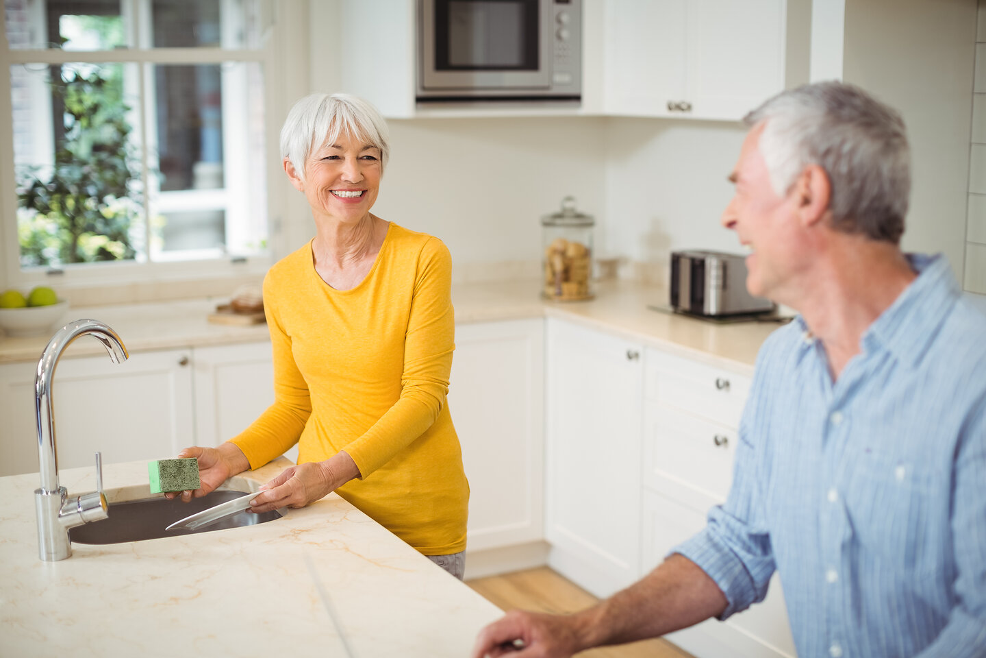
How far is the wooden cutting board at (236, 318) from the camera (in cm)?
318.0
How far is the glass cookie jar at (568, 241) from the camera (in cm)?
356.1
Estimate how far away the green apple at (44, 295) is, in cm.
302.0
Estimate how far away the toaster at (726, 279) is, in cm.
318.9
